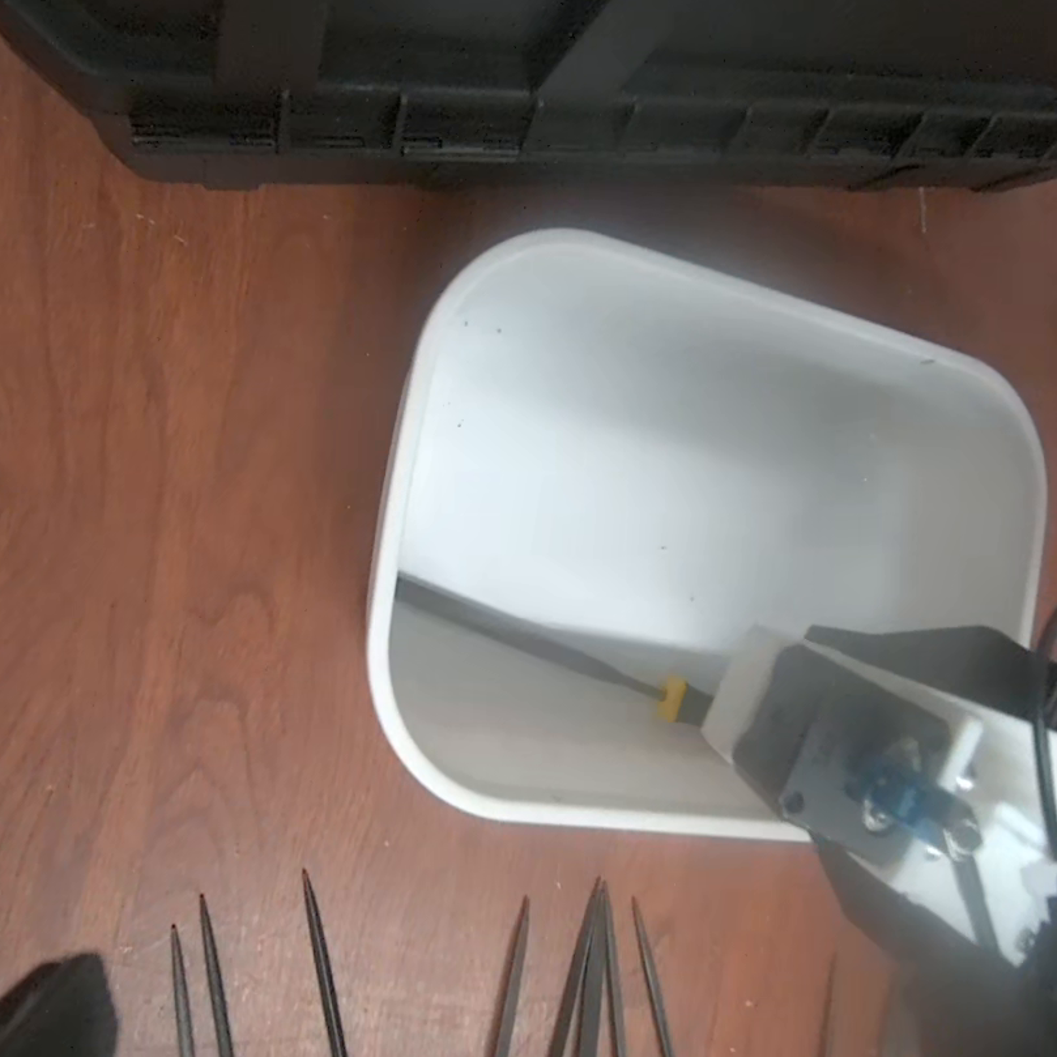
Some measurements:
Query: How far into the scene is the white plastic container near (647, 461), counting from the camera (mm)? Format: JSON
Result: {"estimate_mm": 339}
